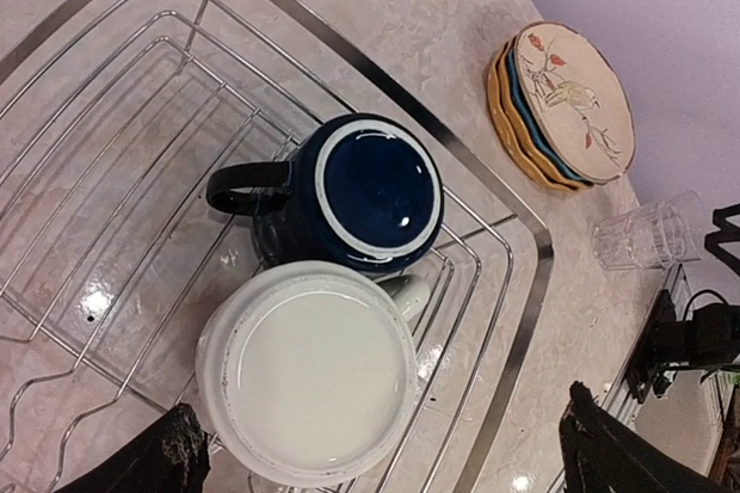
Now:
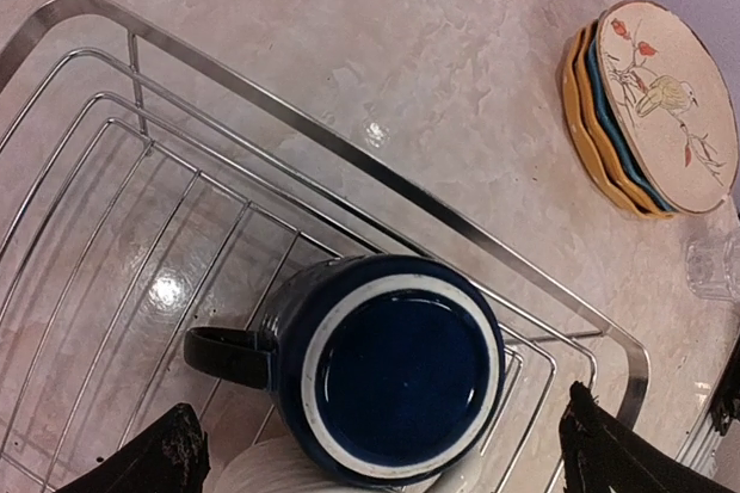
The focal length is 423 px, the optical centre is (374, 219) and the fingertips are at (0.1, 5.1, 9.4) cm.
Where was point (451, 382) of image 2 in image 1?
[409, 198]
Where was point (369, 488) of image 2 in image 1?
[351, 269]
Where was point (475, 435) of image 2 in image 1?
[426, 239]
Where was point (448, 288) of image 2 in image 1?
[405, 136]
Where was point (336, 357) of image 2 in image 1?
[335, 166]
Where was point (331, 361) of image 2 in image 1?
[332, 165]
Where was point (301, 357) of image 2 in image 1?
[313, 163]
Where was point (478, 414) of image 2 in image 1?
[427, 224]
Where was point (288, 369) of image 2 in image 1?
[304, 173]
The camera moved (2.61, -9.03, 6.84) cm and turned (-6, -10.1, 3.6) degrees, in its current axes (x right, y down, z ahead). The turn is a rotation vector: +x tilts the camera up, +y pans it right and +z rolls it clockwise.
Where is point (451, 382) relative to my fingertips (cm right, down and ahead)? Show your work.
Same point in image 1: (409, 198)
Lens distortion: small
Corrected for the turn = (409, 198) rotated by (6, 10.1, -3.6) degrees = (484, 147)
Parallax in y = 147 − 382 = -235 px
Pixels from centre = 147 − 219 = -72 px
Depth = (focal length × move down − pixels from centre × move ahead) ÷ parallax = (423 × (-9.03) − (-72) × 6.84) ÷ (-235) = (-3819.69 − (-492.48)) ÷ (-235) = -3327.21 ÷ (-235) = 14.2 cm
Right of the camera ≈ 2.8 cm
Down from the camera ≈ 5.8 cm
Offset = (right, down, depth) − fingertips = (2.8, 5.8, 14.2) − (0.1, 5.1, 9.4) = (2.7, 0.7, 4.8) cm
If I closed now, would that point be between the fingertips? no
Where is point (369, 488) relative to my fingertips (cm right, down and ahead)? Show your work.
Same point in image 1: (351, 269)
Lens distortion: too large to triangulate
Depth by eye ≈ 12.5 cm
Right of the camera ≈ -0.2 cm
Down from the camera ≈ 9.3 cm
Offset = (right, down, depth) − fingertips = (-0.2, 9.3, 12.5) − (0.1, 5.1, 9.4) = (-0.3, 4.2, 3.1) cm
If I closed now, would that point be between the fingertips? no
